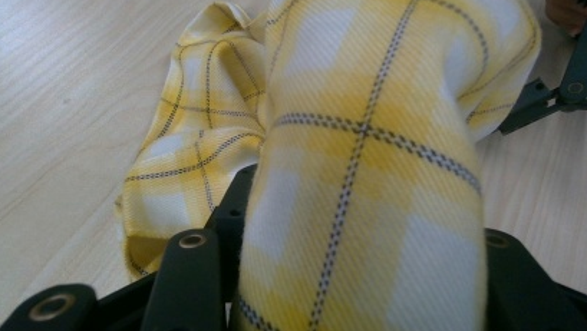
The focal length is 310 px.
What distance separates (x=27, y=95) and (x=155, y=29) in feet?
0.231

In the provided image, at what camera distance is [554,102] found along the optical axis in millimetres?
142

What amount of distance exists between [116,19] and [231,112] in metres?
0.107

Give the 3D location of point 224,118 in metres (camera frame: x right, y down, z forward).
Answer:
(-0.028, -0.019, 0.125)

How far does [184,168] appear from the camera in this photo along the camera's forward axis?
11.1cm

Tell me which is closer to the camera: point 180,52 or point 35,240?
point 35,240

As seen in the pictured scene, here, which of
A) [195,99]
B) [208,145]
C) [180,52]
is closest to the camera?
[208,145]

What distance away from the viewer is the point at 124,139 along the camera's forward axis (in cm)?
14.7

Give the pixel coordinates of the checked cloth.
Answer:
(365,174)

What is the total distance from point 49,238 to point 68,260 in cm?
1.3

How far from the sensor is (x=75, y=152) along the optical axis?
0.142 m

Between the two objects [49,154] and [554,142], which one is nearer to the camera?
[49,154]

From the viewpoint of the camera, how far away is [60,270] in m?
0.122

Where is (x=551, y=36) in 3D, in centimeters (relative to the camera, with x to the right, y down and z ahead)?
(16.8, -8.4, 20.0)

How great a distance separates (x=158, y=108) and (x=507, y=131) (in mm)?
169

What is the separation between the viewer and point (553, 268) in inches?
5.64

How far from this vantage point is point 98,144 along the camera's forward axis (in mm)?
144

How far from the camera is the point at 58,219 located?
0.424ft
